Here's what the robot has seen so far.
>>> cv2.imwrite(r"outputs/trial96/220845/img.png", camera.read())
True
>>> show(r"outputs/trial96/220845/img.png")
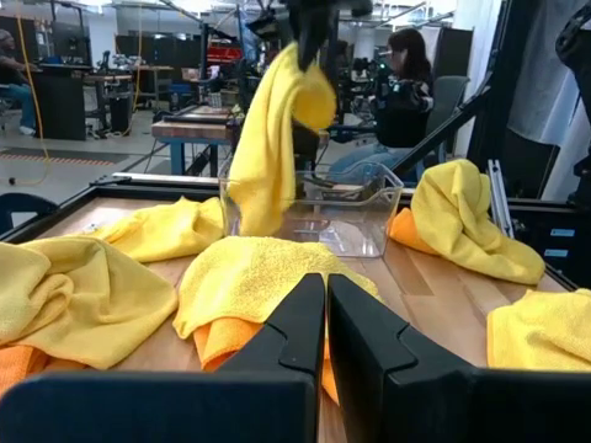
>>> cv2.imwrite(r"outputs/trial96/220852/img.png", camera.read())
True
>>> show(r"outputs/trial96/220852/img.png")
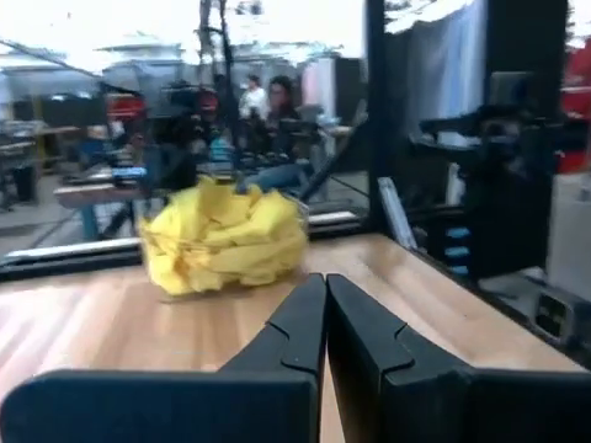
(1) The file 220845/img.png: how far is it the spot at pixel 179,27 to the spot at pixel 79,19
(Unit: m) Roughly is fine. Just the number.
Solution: 1.0
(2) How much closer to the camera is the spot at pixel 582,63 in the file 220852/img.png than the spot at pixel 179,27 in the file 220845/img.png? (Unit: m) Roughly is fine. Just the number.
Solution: 0.8
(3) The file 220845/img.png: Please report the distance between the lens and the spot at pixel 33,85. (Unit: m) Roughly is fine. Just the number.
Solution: 3.9
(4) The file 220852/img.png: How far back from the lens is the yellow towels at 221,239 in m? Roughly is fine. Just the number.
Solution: 0.6
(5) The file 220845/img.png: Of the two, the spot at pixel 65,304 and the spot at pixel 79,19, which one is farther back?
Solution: spot at pixel 79,19
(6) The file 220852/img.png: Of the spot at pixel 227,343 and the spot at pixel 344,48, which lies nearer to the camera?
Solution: spot at pixel 227,343
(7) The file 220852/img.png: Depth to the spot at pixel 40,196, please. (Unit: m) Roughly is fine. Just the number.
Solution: 4.4
